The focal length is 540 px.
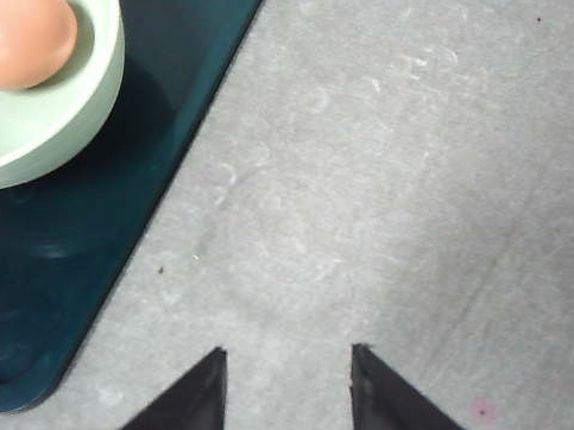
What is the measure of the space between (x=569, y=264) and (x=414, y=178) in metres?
0.082

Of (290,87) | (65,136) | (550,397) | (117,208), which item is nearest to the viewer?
(65,136)

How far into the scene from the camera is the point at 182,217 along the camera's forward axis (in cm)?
26.2

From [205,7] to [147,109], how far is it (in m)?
0.066

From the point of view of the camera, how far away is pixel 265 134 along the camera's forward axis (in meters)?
0.275

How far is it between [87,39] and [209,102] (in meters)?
0.064

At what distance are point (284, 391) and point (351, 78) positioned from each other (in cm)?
16.1

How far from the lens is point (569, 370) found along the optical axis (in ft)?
0.778

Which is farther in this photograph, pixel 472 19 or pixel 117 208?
pixel 472 19

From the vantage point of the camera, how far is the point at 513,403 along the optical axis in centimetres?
23.3

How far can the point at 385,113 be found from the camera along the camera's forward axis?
0.278 m

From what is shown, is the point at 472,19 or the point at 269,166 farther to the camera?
the point at 472,19

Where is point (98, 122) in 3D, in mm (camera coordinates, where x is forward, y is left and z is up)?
(226, 79, 38)

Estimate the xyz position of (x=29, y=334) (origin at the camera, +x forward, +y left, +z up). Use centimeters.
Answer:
(24.3, 11.7, -5.4)

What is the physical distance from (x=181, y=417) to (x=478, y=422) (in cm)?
18.3

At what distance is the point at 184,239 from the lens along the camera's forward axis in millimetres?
259

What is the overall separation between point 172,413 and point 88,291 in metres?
0.171

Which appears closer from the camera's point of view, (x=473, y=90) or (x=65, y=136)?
(x=65, y=136)

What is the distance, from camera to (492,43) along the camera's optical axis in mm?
290

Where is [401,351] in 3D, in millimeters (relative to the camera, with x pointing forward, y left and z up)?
(241, -52, -62)

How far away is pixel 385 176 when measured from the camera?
0.877 ft

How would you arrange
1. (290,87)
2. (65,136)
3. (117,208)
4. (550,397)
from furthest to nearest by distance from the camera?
1. (290,87)
2. (117,208)
3. (550,397)
4. (65,136)

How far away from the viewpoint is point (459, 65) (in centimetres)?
28.6
